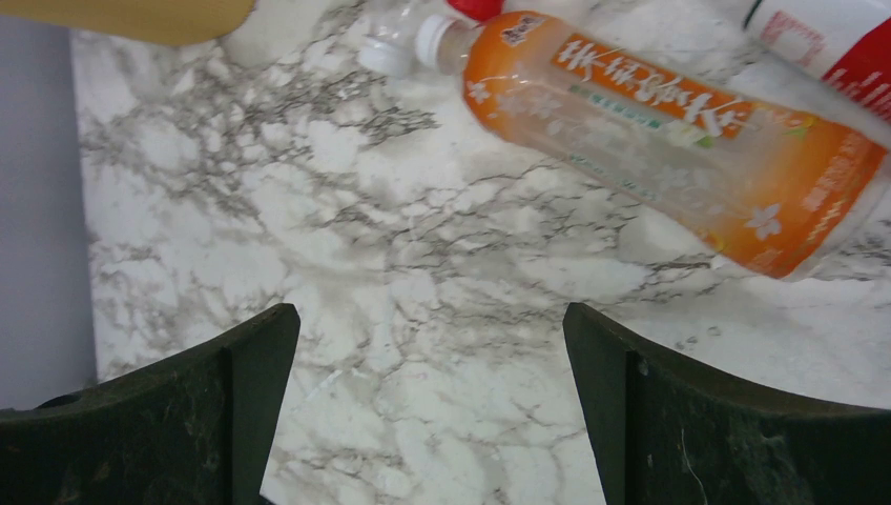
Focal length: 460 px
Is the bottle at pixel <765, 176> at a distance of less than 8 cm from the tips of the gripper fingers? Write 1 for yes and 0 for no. 0
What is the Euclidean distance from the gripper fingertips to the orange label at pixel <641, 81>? Roughly 5 in.
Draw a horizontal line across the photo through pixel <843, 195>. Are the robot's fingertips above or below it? Below.
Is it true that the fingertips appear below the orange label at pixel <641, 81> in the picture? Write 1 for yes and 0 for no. 1.
